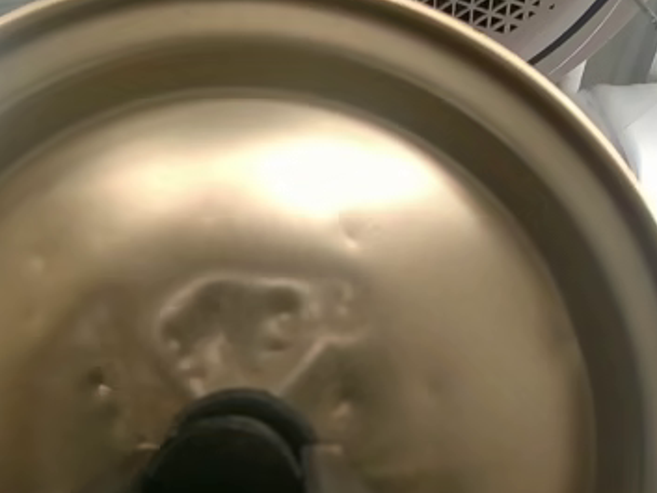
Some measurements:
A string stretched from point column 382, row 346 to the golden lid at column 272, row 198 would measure 38 millimeters.
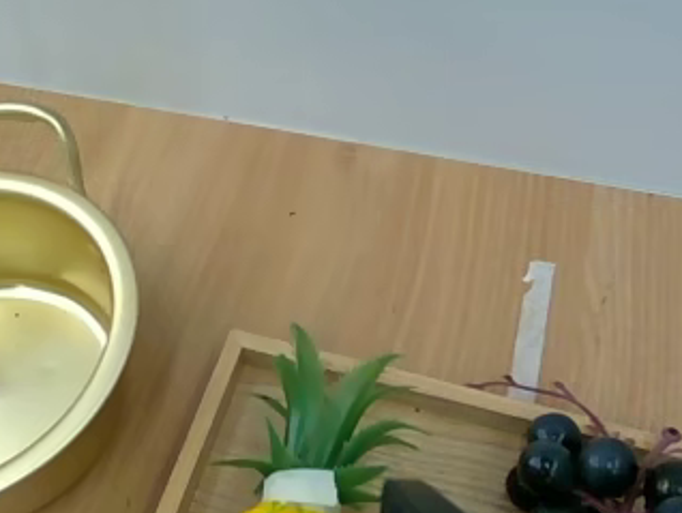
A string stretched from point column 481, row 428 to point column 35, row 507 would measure 193 millimeters.
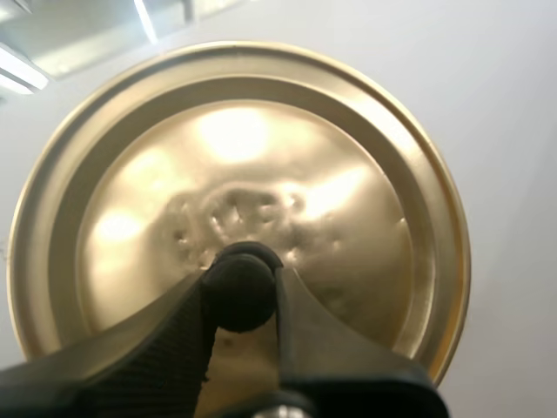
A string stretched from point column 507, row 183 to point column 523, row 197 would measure 34 millimeters.
